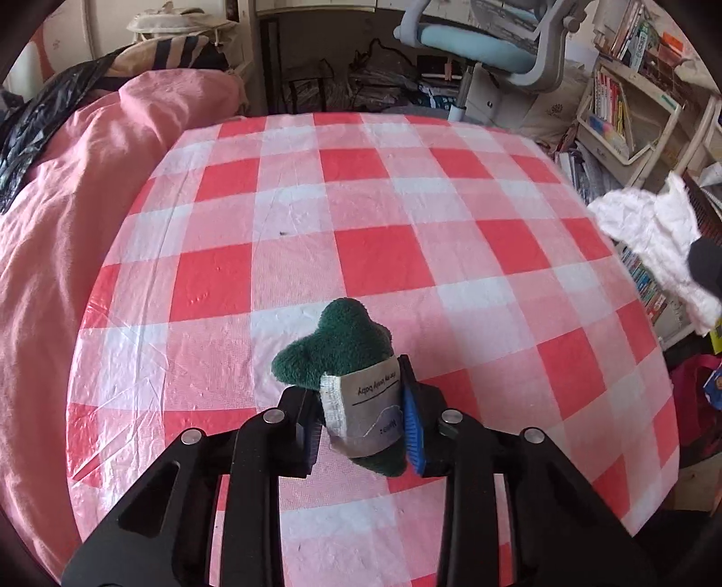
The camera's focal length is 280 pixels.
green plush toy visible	True
